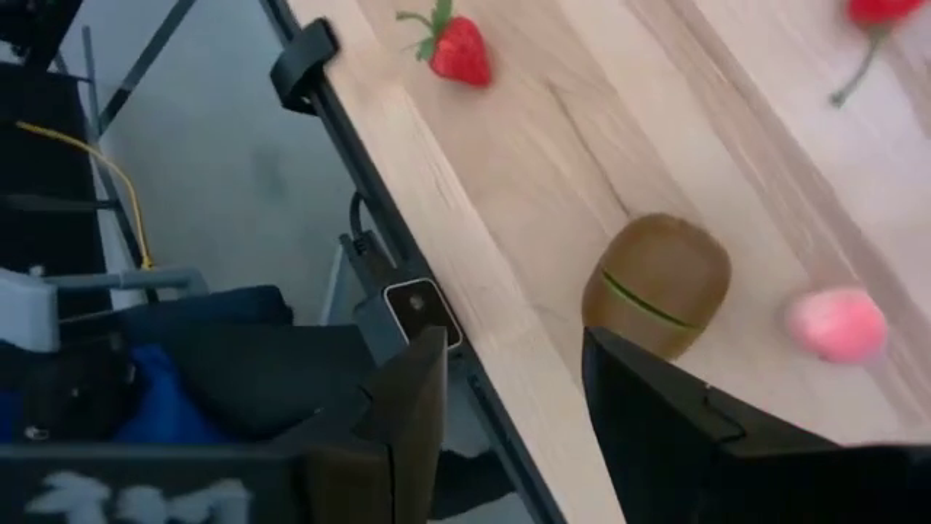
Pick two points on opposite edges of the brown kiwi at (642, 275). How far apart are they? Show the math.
Physical span: about 4.9 cm
Edge pixels: (601, 257), (717, 308)
Span in pixels = sqrt((717 - 601)^2 + (308 - 257)^2) = 127 px
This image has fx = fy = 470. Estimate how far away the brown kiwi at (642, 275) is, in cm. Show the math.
Distance from the camera = focal length * physical span / span in pixels = 470 * 4.9 / 127 = 18.1 cm
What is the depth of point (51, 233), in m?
1.82
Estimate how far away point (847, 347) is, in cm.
17.3
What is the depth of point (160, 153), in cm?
174.0
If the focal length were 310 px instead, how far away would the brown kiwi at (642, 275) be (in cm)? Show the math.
Distance from the camera = focal length * physical span / span in pixels = 310 * 4.9 / 127 = 12.0 cm
